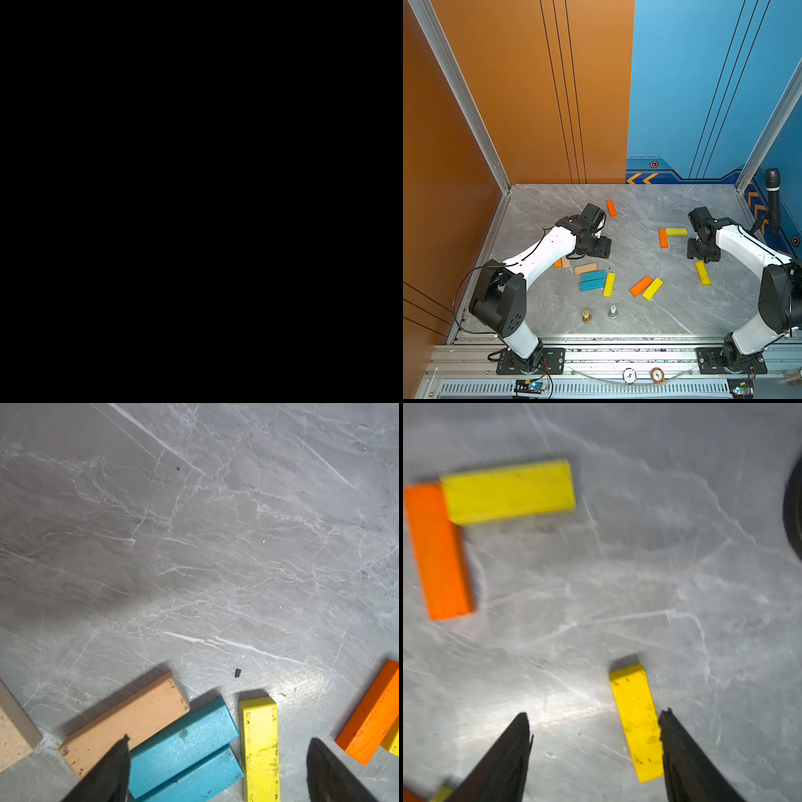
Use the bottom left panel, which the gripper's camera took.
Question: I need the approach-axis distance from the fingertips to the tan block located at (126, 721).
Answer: 6.0 centimeters

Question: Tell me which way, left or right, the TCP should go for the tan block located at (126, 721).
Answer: left

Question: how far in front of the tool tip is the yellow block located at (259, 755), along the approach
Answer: 6.6 centimeters

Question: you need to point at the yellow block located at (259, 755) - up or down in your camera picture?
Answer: down

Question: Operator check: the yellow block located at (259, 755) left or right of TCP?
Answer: right

